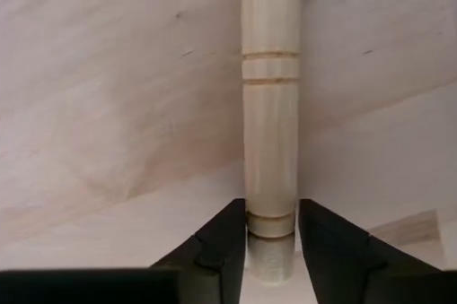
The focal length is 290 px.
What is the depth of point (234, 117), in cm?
10.6
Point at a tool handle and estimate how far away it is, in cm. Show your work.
Position in the image: (271, 134)
Edge pixels: (243, 141), (297, 141)
Apparent size = 297 − 243 = 54 px
True size ≈ 1.7 cm
Depth = focal length × true size ÷ apparent size = 290 × 1.7 ÷ 54 = 9.1 cm
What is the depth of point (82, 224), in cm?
12.4
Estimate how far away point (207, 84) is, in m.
0.103
